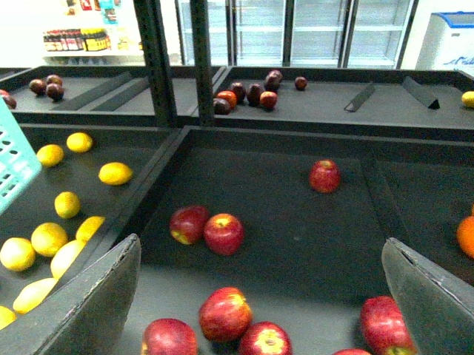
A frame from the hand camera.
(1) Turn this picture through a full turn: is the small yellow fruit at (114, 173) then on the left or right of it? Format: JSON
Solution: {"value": "left"}
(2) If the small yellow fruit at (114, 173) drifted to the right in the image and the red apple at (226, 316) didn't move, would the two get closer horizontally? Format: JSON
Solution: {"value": "yes"}
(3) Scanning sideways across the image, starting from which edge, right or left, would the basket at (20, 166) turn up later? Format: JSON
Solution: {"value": "right"}
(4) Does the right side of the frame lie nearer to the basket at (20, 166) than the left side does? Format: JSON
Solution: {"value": "no"}
